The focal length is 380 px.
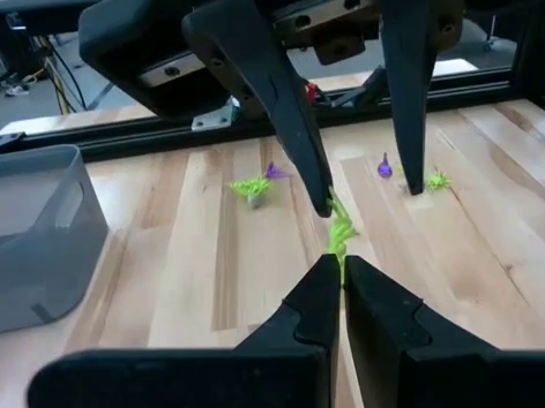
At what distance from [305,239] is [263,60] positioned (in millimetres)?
210

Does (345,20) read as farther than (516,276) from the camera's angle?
No

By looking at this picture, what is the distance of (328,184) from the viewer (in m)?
0.121

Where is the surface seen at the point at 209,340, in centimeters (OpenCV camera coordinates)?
(-4.2, 9.3, 25.8)

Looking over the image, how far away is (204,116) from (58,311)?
11.47 inches

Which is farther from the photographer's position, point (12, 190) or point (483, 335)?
point (12, 190)

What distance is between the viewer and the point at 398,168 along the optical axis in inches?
14.97

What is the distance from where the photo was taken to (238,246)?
32.8cm

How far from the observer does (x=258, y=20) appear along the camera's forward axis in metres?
0.126

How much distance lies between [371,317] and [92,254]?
1.028 feet

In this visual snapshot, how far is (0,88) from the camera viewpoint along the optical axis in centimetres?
373.0

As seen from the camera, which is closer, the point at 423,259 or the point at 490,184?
the point at 423,259

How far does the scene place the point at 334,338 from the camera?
2.44 inches

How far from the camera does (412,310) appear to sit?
0.226 feet

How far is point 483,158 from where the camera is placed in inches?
14.82

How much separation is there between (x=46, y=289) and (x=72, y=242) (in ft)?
0.127

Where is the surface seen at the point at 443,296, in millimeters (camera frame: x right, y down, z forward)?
(121, 66, 253)

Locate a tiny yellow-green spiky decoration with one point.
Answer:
[338, 235]
